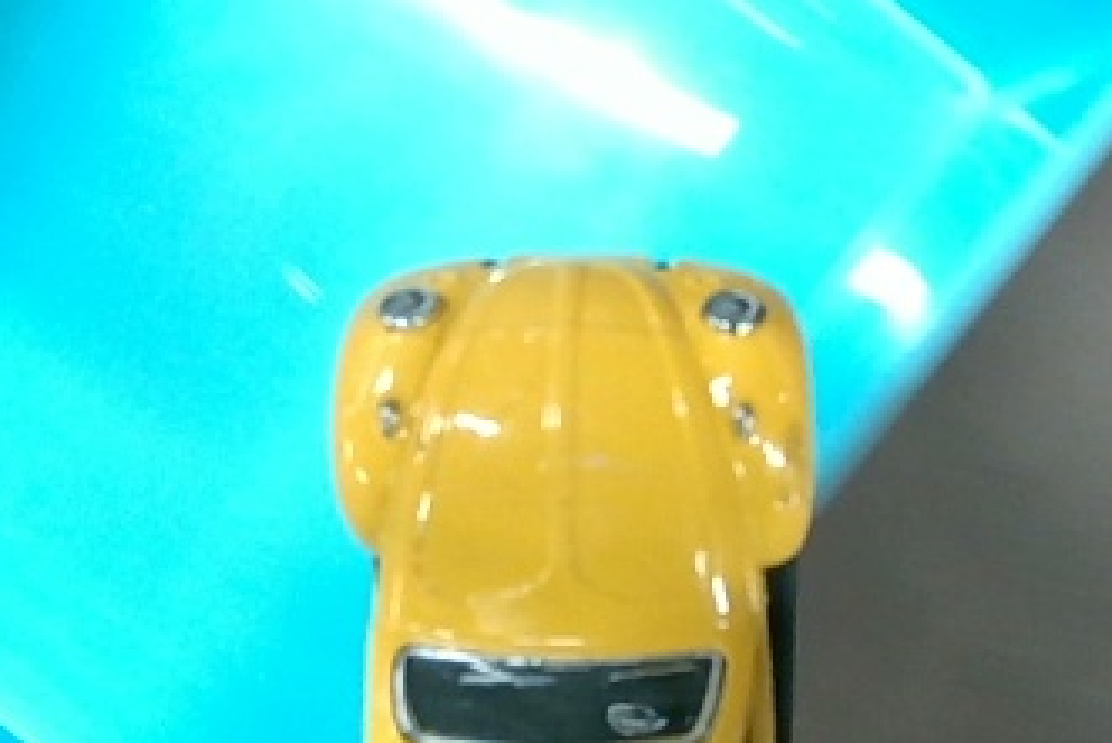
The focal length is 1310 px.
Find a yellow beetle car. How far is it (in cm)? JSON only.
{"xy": [572, 435], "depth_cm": 12.2}
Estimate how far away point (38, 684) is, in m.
0.35
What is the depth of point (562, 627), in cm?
11.9
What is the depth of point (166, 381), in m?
0.34
